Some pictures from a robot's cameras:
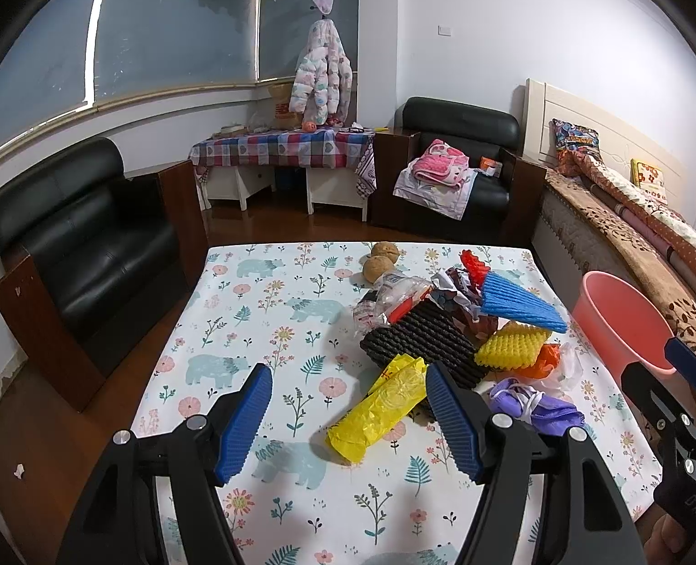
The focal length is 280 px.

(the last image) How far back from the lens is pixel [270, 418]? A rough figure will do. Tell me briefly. The range from the camera to pixel [270, 418] is 20 cm.
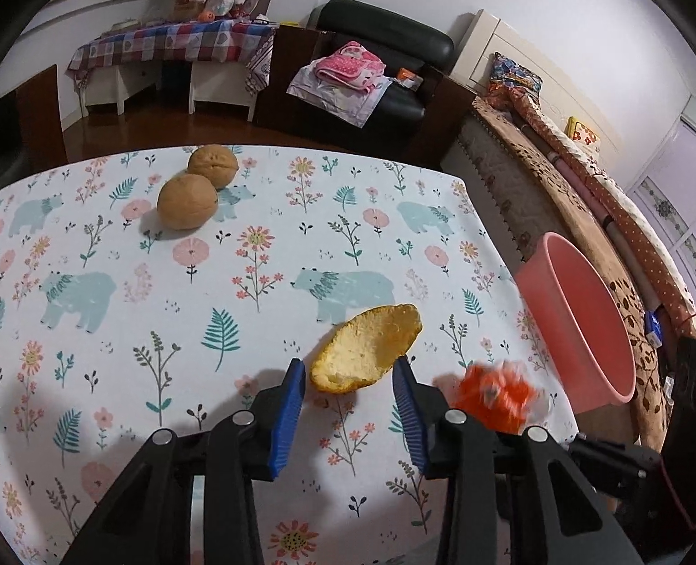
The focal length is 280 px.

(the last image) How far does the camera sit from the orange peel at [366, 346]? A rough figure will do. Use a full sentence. The camera is separated from the orange peel at [366, 346] by 14 cm.
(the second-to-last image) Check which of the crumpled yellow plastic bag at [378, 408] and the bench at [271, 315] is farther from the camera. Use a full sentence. Between the crumpled yellow plastic bag at [378, 408] and the bench at [271, 315], the greater distance from the camera belongs to the bench.
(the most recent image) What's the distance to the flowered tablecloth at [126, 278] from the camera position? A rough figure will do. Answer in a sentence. The distance from the camera to the flowered tablecloth at [126, 278] comes out to 12 cm.
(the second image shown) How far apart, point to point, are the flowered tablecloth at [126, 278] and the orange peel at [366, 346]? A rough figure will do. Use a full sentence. The actual distance between the flowered tablecloth at [126, 278] and the orange peel at [366, 346] is close to 14 cm.
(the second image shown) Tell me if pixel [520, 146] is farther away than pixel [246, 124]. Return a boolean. false
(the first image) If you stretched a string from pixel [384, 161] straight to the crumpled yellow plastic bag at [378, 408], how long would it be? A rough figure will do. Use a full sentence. Measured in 3D, the distance from pixel [384, 161] to the crumpled yellow plastic bag at [378, 408] is 139 cm.
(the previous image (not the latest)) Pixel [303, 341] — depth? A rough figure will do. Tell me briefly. The camera depth at pixel [303, 341] is 27 cm.
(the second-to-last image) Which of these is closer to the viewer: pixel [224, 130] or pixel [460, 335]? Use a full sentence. Between pixel [224, 130] and pixel [460, 335], the one more in the foreground is pixel [460, 335].
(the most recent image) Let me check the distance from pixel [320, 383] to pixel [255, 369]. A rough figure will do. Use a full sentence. Measured in 3D, the distance from pixel [320, 383] to pixel [255, 369] is 3 cm.
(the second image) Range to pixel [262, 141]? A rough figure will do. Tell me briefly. The image puts pixel [262, 141] at a depth of 112 cm.
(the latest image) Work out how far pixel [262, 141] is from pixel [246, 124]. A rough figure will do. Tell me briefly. Straight-line distance, pixel [262, 141] to pixel [246, 124]: 21 cm.
